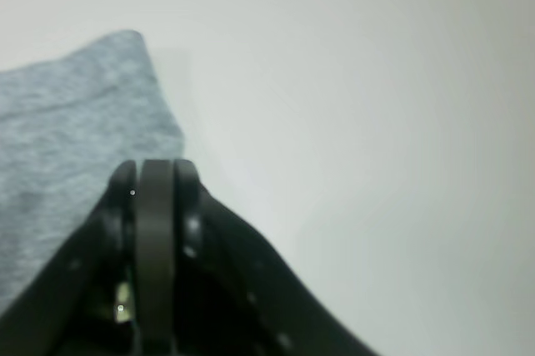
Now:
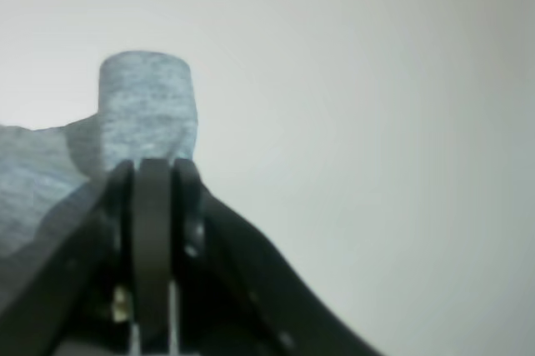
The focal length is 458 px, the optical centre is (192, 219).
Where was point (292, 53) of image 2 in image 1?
[342, 130]
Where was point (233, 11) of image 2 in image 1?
[236, 102]
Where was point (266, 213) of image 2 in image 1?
out of view
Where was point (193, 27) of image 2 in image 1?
[181, 140]
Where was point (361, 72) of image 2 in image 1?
[462, 124]
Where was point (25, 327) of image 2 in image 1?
on the gripper
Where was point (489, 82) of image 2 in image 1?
out of view
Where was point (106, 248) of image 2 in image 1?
on the gripper
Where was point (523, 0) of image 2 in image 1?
out of view
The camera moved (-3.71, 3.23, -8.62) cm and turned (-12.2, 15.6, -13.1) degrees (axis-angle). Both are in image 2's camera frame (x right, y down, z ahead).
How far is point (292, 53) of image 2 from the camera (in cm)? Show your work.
Same point in image 1: (342, 130)
Lens distortion: small
Corrected for the turn = (342, 130) rotated by (12.2, -15.6, 13.1) degrees = (245, 55)
Disparity in x = 245 − 292 = -47 px
Pixels from centre = 245 − 192 = 53 px
Depth = (focal length × move right − pixels from centre × move ahead) ÷ disparity = (458 × (-3.71) − 53 × (-8.62)) ÷ (-47) = (-1699.18 − (-456.86)) ÷ (-47) = -1242.32 ÷ (-47) = 26.4 cm
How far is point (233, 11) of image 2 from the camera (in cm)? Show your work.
Same point in image 1: (236, 102)
Lens distortion: small
Corrected for the turn = (236, 102) rotated by (12.2, -15.6, 13.1) degrees = (149, -10)
Disparity in x = 149 − 233 = -84 px
Pixels from centre = 149 − 192 = -43 px
Depth = (focal length × move right − pixels from centre × move ahead) ÷ disparity = (458 × (-3.71) − (-43) × (-8.62)) ÷ (-84) = (-1699.18 − 370.66) ÷ (-84) = -2069.84 ÷ (-84) = 24.6 cm
